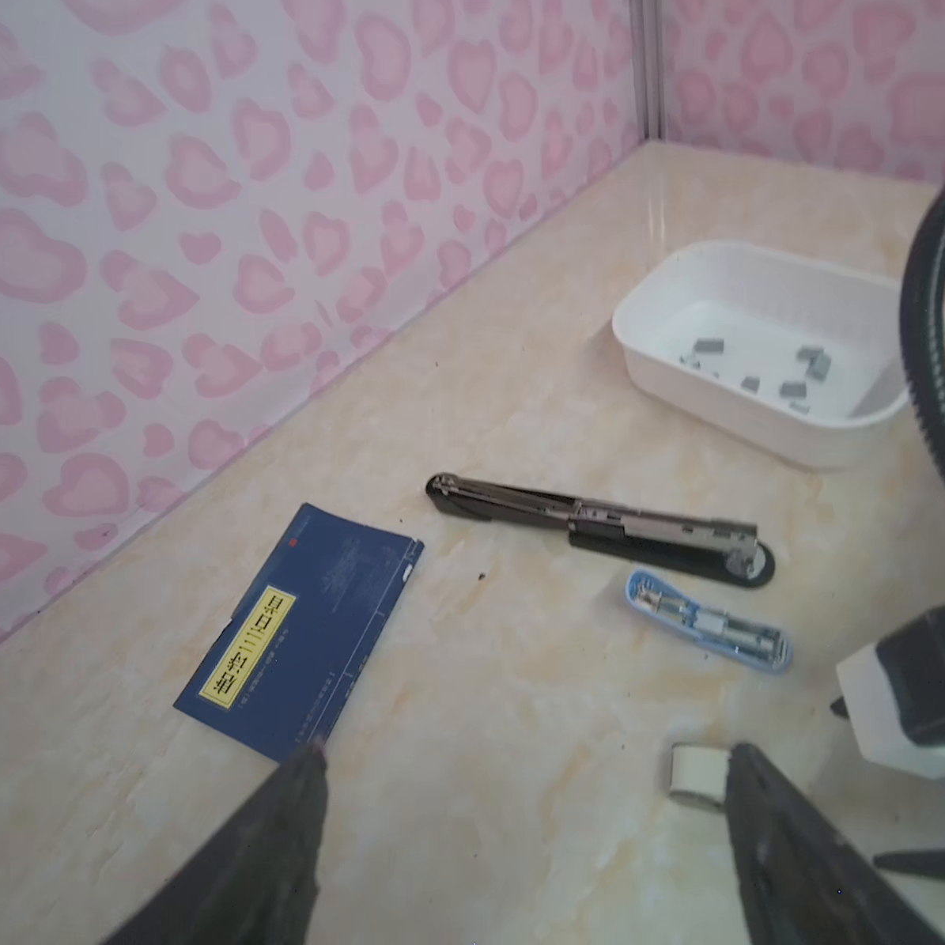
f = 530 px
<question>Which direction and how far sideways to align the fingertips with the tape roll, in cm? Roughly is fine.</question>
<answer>10 right</answer>
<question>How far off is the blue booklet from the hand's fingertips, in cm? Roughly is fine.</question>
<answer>39</answer>
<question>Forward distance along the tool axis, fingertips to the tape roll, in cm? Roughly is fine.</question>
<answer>13</answer>
